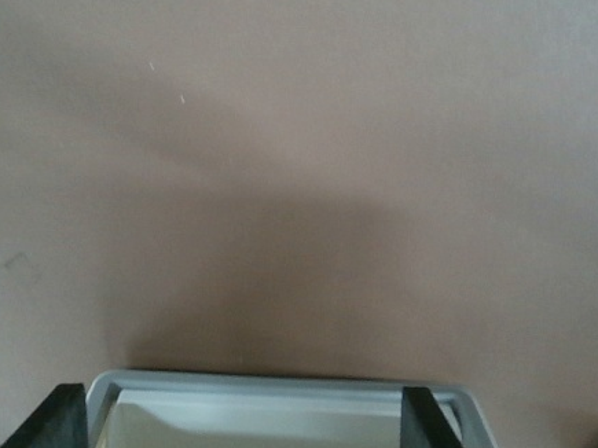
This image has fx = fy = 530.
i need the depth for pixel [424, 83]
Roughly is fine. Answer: 0.31m
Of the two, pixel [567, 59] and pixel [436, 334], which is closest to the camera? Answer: pixel [567, 59]
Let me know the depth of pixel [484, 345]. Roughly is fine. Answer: 0.39m
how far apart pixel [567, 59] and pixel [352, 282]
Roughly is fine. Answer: 0.19m
